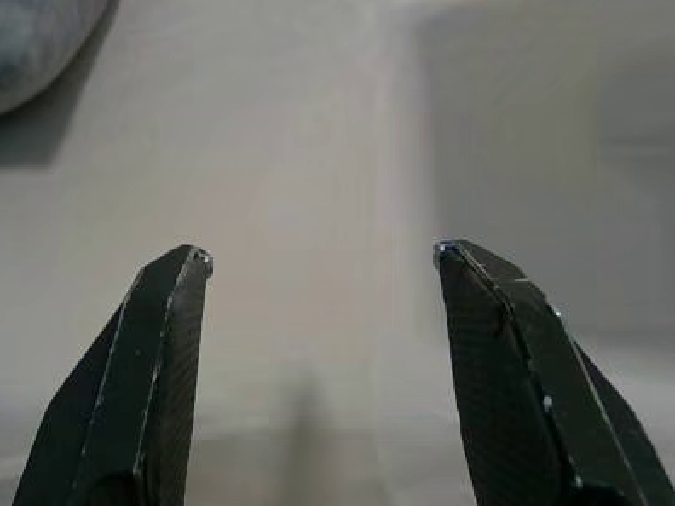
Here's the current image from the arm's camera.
### For point [154, 28] and point [669, 132], which is farther from the camera?
point [154, 28]

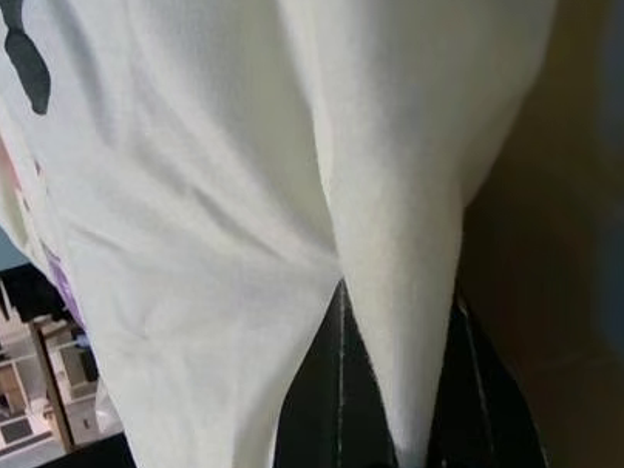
### For point [518, 400] and point [286, 337], which is farther from the camera?
point [286, 337]

